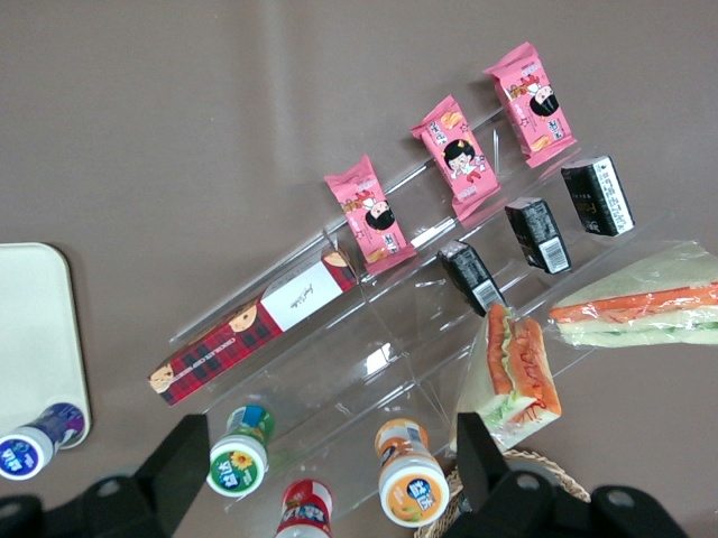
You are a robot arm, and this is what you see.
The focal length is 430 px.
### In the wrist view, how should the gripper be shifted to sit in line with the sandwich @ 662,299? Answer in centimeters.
Right by 24.4 centimeters, up by 0.6 centimeters

